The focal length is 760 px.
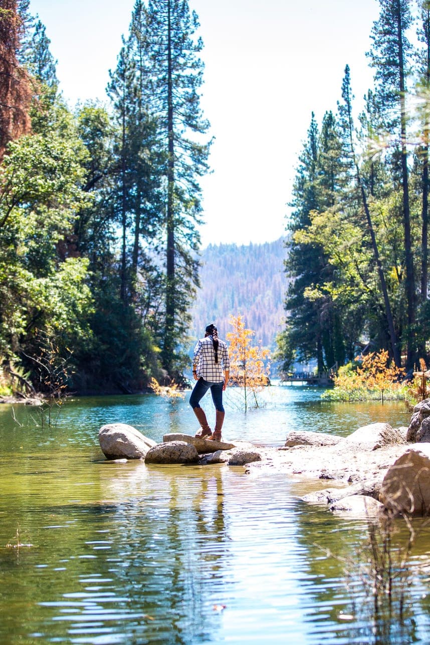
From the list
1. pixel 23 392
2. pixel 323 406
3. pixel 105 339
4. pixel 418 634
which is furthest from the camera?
pixel 105 339

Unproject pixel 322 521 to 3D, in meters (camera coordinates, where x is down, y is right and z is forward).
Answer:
(1.63, 0.88, 6.27)

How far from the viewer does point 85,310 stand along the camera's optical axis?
121ft

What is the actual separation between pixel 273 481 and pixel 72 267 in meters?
27.4

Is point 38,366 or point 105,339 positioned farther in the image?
point 105,339

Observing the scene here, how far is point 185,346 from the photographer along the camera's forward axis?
52125mm

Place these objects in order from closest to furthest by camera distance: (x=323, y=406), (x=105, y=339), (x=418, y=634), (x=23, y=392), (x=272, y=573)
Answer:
1. (x=418, y=634)
2. (x=272, y=573)
3. (x=323, y=406)
4. (x=23, y=392)
5. (x=105, y=339)

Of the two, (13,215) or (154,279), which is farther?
(154,279)

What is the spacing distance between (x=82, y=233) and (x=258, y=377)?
26809mm

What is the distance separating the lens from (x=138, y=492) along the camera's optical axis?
829 centimetres

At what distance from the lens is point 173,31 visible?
51.8 m

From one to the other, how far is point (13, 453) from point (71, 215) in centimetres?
2230

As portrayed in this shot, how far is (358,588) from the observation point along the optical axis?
4.33m

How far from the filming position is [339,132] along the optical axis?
43562 millimetres

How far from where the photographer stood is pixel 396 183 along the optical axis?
4247 centimetres

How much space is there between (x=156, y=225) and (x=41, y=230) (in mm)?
19321

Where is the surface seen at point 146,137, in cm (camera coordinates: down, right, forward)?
(-1194, -442, 4938)

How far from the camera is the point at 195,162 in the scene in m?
53.2

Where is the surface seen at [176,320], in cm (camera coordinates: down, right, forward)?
(-10, -261, 5203)

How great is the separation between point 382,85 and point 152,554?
37962 mm

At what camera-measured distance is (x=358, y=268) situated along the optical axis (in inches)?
1898

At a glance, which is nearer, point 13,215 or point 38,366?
point 13,215

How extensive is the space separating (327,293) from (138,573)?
186 feet
